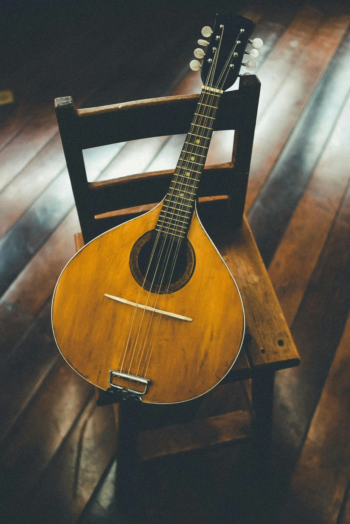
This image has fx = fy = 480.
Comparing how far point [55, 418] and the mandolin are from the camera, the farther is point [55, 418].
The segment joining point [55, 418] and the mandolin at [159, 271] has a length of 532 millimeters.
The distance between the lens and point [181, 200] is 775 millimeters.
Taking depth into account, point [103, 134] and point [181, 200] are 160 millimeters apart.
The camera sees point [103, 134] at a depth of 766 millimeters.
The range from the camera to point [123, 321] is 706 millimeters.
